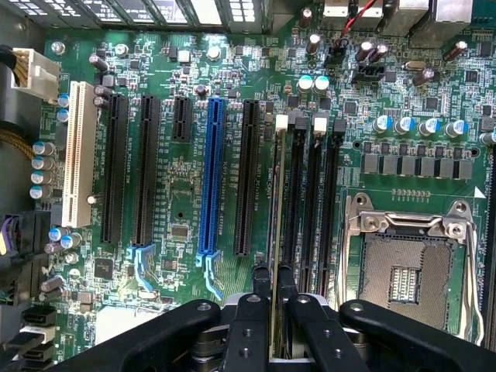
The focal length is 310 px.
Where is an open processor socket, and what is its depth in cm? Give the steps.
Position in the image: (404, 271)
Endpoints: (339, 263), (475, 272)
Apparent size = √((475 − 339)² + (272 − 263)²) = 136 px
Actual size ≈ 7.5 cm
Distance = focal length × actual size / apparent size = 310 × 7.5 / 136 = 17.1 cm
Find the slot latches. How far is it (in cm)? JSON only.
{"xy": [283, 121], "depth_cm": 16.2}
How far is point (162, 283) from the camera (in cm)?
18.8
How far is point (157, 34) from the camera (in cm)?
18.6
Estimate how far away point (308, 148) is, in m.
0.18
